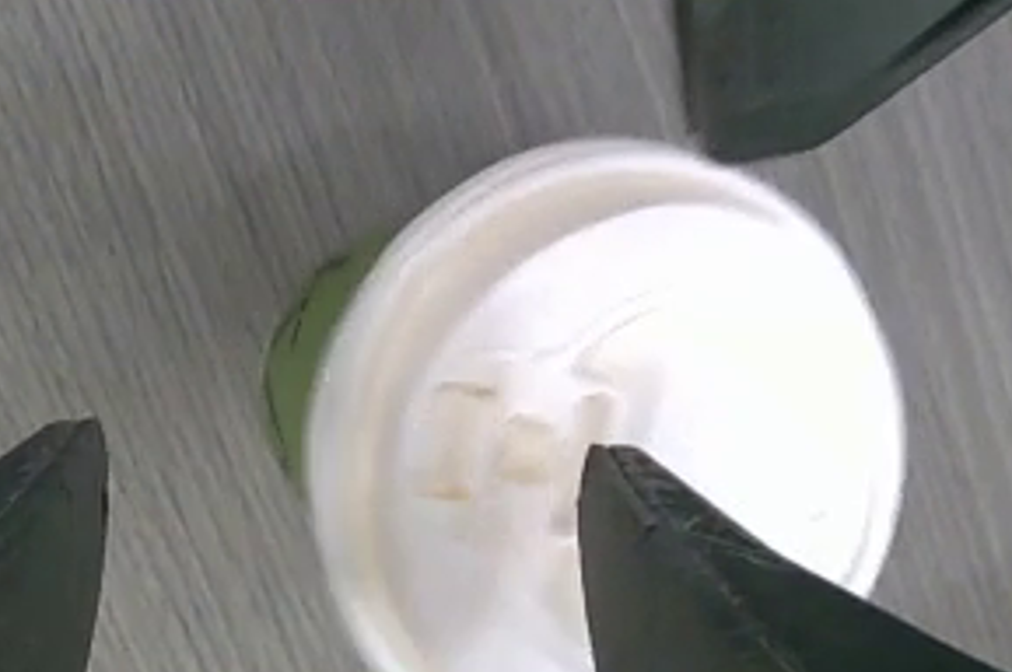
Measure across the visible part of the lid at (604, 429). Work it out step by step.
True span: about 8.4 cm
Edge pixels: (343, 607), (844, 266)
Span in the image = sqrt((844 - 343)^2 + (607 - 266)^2) = 606 px
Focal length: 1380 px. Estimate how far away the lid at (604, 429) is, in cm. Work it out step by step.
Distance = focal length * true span / span in the image = 1380 * 8.4 / 606 = 19.1 cm
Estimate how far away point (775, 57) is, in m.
0.126
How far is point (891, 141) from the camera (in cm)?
32.9
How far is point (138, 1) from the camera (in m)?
0.281
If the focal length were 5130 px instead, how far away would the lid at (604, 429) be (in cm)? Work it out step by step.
Distance = focal length * true span / span in the image = 5130 * 8.4 / 606 = 71.1 cm
